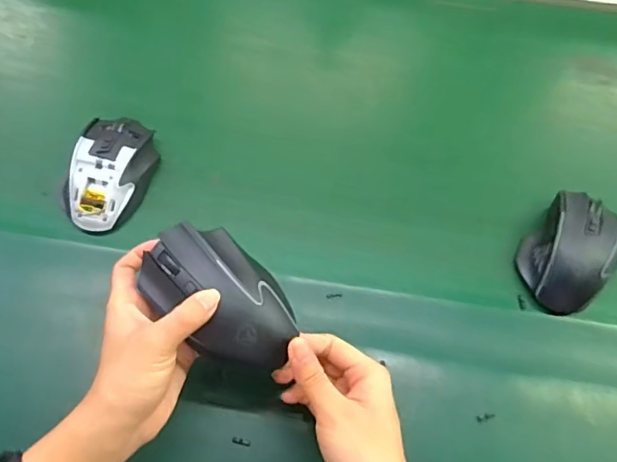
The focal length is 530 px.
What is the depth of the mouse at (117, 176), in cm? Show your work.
Edge pixels: (108, 119), (108, 233)
Actual size: about 10.4 cm
Apparent size = 233 - 119 = 114 px
Depth = focal length * actual size / apparent size = 530 * 10.4 / 114 = 48.4 cm
